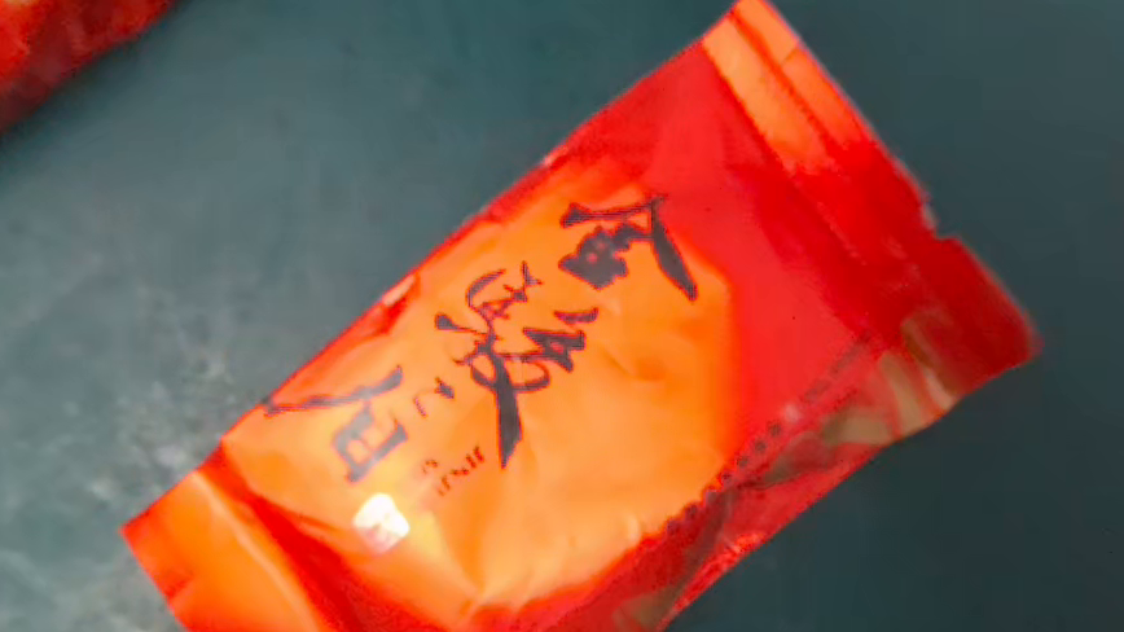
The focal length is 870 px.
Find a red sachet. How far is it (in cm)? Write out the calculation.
Pixel: (707, 315)
Edge pixels: (409, 276), (691, 599)
Span in the image = √((691 − 409)² + (599 − 276)²) = 429 px
True span ≈ 5.1 cm
Distance = focal length × true span / span in the image = 870 × 5.1 / 429 = 10.3 cm
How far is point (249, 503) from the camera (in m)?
0.107
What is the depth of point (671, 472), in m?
0.104
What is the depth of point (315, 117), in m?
0.134
